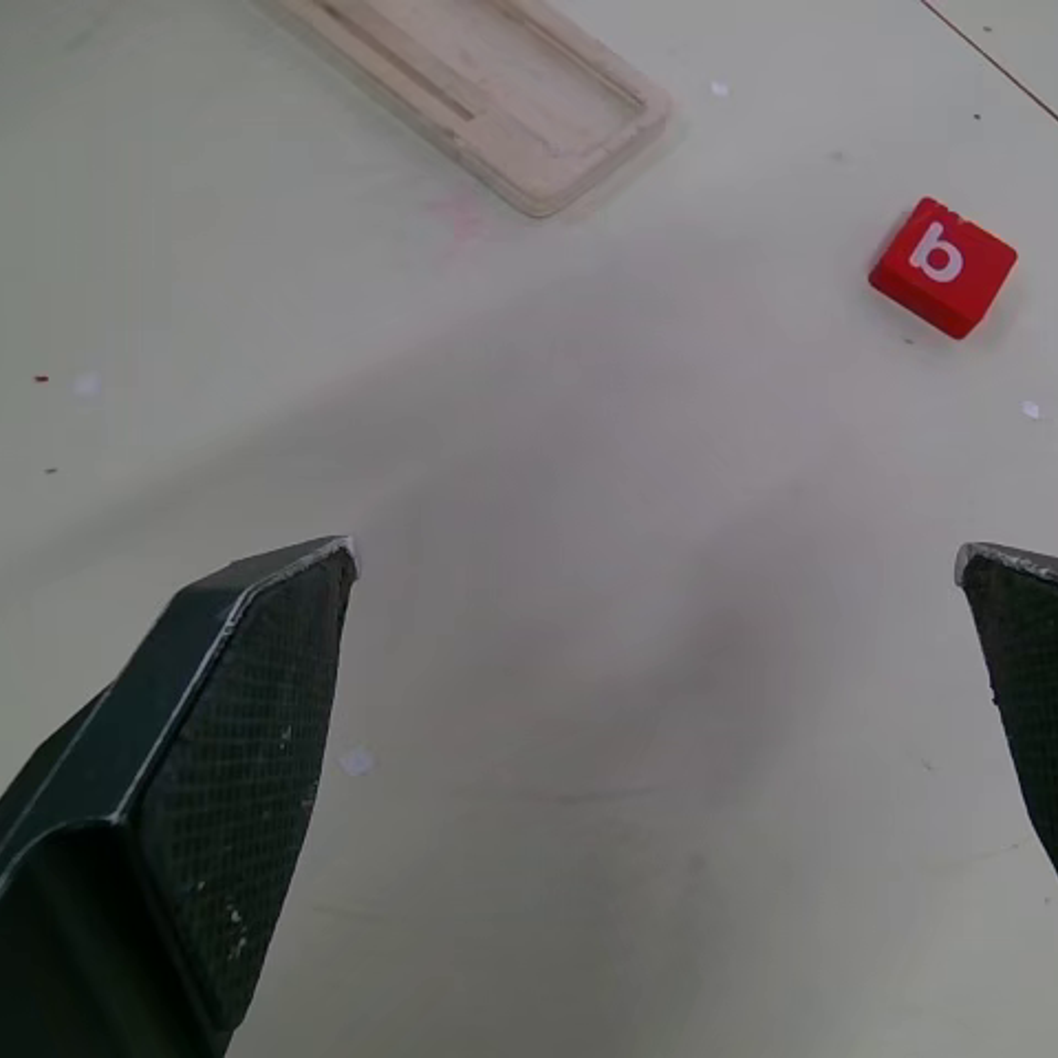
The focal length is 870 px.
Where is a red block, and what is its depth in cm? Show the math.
Location: (944, 265)
Edge pixels: (895, 237), (992, 299)
Apparent size = sqrt((992 - 895)^2 + (299 - 237)^2) = 115 px
Physical size: about 3.0 cm
Depth = focal length * physical size / apparent size = 870 * 3.0 / 115 = 22.7 cm
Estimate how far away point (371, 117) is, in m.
0.234
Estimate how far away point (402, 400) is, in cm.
19.6
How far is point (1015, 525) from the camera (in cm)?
20.4
